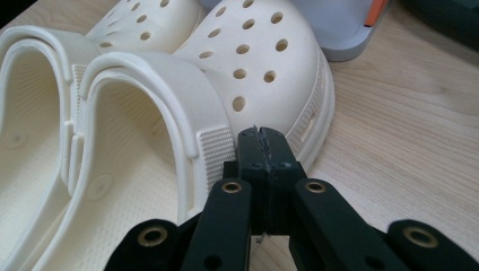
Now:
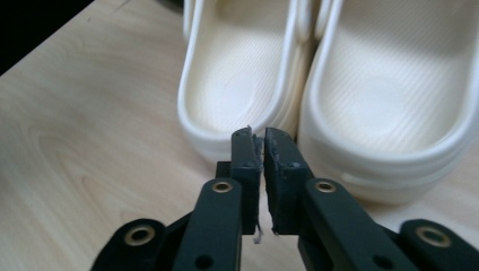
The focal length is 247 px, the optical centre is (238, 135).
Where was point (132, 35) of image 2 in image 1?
[93, 12]
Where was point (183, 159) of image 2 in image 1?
hidden
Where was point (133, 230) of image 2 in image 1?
on the gripper
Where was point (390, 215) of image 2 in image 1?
hidden
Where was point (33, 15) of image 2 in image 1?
out of view
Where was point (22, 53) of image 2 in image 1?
out of view
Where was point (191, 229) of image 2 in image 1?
on the gripper
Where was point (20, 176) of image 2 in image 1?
out of view
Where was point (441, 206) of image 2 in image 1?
hidden
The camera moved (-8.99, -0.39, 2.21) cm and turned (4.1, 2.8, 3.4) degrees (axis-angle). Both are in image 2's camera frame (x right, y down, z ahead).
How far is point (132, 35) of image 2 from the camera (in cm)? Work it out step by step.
In image 1: (93, 12)
Lens distortion: small
Corrected for the turn = (93, 12) rotated by (-4.1, -2.8, -3.4) degrees = (75, 39)
Shift in x = 75 - 132 = -57 px
Pixels from centre = 75 - 238 = -163 px
Depth = (focal length * move right - pixels from centre * move ahead) / shift = (247 * (-8.99) - (-163) * 2.21) / (-57) = (-2220.53 - (-360.23)) / (-57) = -1860.3 / (-57) = 32.6 cm
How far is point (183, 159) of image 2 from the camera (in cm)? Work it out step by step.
In image 1: hidden, so can't triangulate
Estimated depth: about 20.0 cm
